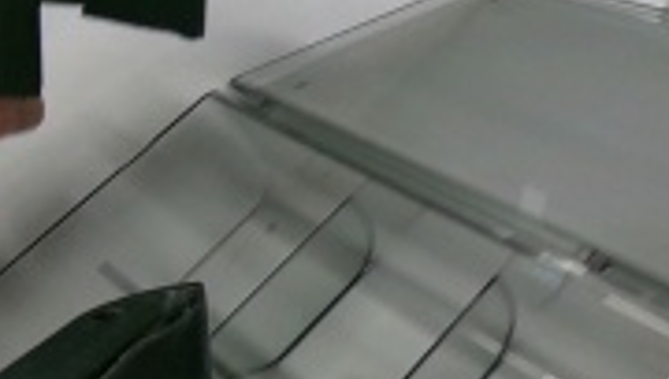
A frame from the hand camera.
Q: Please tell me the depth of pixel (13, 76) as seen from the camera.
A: 19.8 centimetres
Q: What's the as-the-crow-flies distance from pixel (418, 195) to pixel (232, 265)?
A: 10.2 centimetres
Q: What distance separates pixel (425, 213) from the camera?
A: 19.7 centimetres
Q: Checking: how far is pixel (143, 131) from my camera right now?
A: 36.9 centimetres
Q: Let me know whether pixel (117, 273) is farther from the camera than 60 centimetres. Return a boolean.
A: false
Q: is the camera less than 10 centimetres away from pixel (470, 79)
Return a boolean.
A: false
